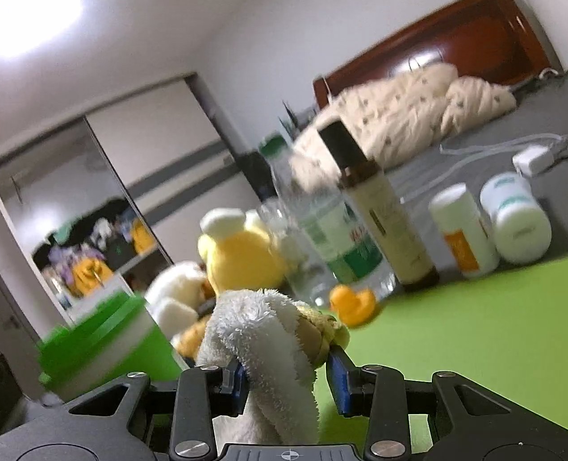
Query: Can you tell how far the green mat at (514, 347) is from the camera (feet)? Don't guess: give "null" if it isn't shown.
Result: 0.6 feet.
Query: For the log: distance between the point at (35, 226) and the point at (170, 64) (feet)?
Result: 5.6 feet.
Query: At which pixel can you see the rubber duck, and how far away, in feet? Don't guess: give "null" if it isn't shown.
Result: (353, 305), 1.1 feet
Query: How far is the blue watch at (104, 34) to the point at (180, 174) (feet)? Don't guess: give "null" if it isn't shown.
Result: null
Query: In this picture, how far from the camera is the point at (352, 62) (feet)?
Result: 6.3 feet.
